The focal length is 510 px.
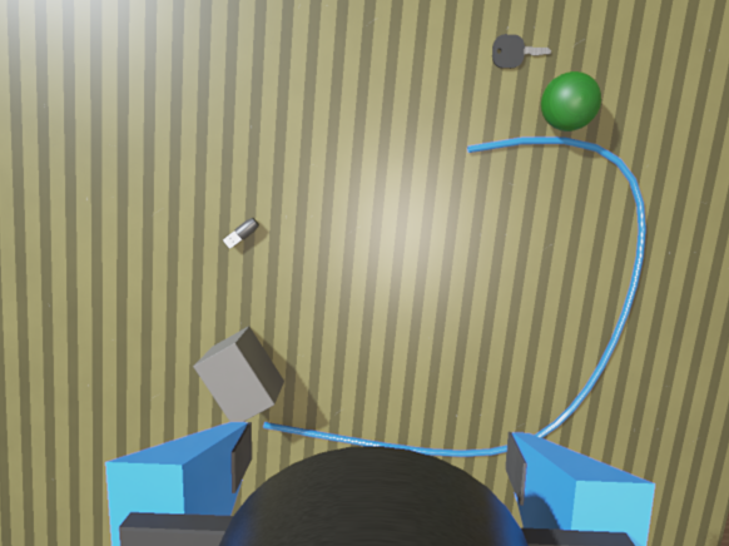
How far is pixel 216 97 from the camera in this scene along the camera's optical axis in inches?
15.93

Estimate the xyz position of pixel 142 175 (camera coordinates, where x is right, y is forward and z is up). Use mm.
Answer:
(-178, 415, 78)

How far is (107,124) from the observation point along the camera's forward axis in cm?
40.9

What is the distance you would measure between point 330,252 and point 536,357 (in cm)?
20.0

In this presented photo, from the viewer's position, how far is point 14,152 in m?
0.41

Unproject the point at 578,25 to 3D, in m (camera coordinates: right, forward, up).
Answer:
(0.166, 0.394, 0.191)

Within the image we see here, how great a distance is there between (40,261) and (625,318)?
0.49m

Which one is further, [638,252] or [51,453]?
[51,453]

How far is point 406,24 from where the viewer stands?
39.5 centimetres

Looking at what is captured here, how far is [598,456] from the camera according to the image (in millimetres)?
454

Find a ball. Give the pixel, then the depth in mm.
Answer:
(570, 100), 364 mm

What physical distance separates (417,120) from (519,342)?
0.672 ft

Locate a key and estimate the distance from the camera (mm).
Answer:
(512,50), 394 mm

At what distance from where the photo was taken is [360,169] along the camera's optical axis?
41.3 centimetres

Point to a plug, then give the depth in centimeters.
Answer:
(242,232), 41.0 centimeters

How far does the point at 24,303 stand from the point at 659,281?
535 mm

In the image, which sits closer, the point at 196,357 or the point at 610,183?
the point at 610,183

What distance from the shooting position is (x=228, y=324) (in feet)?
1.43

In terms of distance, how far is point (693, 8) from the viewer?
39.1 cm

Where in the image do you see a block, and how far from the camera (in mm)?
[241,376], 391 mm
